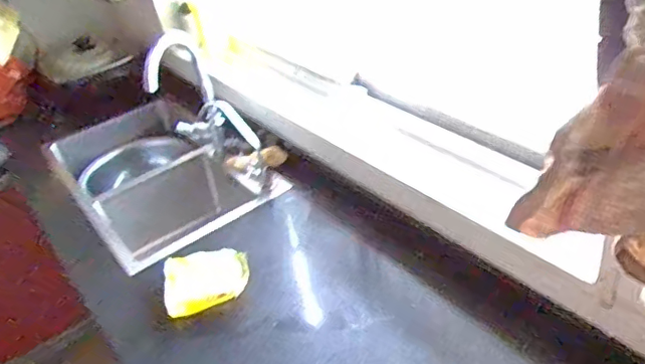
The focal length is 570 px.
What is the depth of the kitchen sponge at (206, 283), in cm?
108.9
